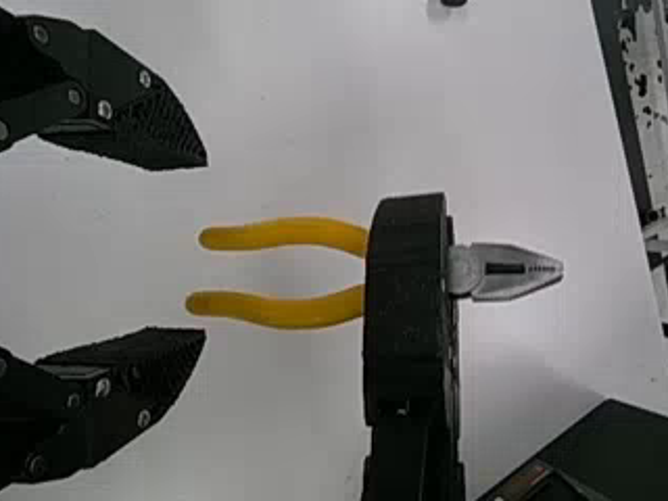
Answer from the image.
Tell which is farther away: point (575, 399) or point (383, 69).
(A) point (383, 69) (B) point (575, 399)
B
checking depth order, point (537, 437) or point (664, 184) nearer the camera?
(A) point (537, 437) (B) point (664, 184)
A
How far would I have to move to get from point (664, 184) to point (243, 26) in a straight line?
(A) 180.4 centimeters (B) 98.5 centimeters (C) 53.8 centimeters (D) 29.4 centimeters
A
Does point (243, 26) fall at a range of less than 60 centimeters from the camera?
(A) Yes (B) No
A
Can you estimate how far point (537, 437) is from point (326, 174)?
(A) 7.6 centimeters (B) 32.1 centimeters (C) 15.6 centimeters (D) 66.2 centimeters
B
